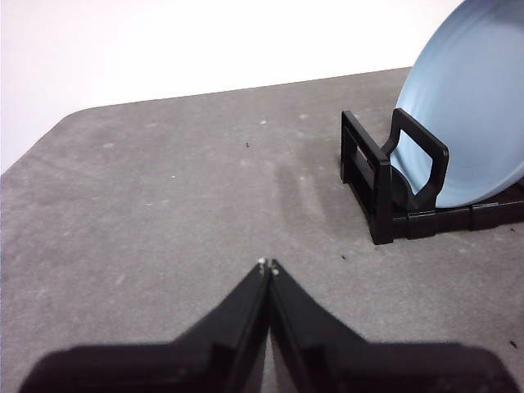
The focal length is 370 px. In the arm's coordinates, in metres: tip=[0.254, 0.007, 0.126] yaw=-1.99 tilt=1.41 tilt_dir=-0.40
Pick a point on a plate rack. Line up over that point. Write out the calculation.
Plate rack: at (385, 184)
Spot straight below the gripper: below the image
Offset right in the image ≈ 0.087 m
Offset up in the image ≈ 0.155 m
Image right, in the arm's axes = (cos(yaw), sin(yaw)) = (cos(-1.99), sin(-1.99)) = (-0.407, -0.913)
Image up, in the arm's axes = (-sin(yaw), cos(yaw)) = (0.913, -0.407)
Move = offset right · image right + offset up · image up = 0.087 · (-0.407, -0.913) + 0.155 · (0.913, -0.407) = (0.106, -0.143) m
New position = tip + move = (0.254, 0.007) + (0.106, -0.143) = (0.360, -0.136) m
Distance to move = √(0.106² + (-0.143)²) = 0.178 m
Lined up before the move (within 0.02 m)? 0.178 ≥ 0.02, so no
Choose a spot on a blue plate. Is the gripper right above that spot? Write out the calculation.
Blue plate: at (467, 107)
Spot straight below the gripper: below the image
Offset right in the image ≈ 0.183 m
Offset up in the image ≈ 0.240 m
Image right, in the arm's axes = (cos(yaw), sin(yaw)) = (cos(-1.99), sin(-1.99)) = (-0.407, -0.913)
Image up, in the arm's axes = (-sin(yaw), cos(yaw)) = (0.913, -0.407)
Move = offset right · image right + offset up · image up = 0.183 · (-0.407, -0.913) + 0.240 · (0.913, -0.407) = (0.145, -0.265) m
New position = tip + move = (0.254, 0.007) + (0.145, -0.265) = (0.399, -0.258) m
Distance to move = √(0.145² + (-0.265)²) = 0.302 m
Lined up (within 0.02 m)? 0.302 ≥ 0.02, so no
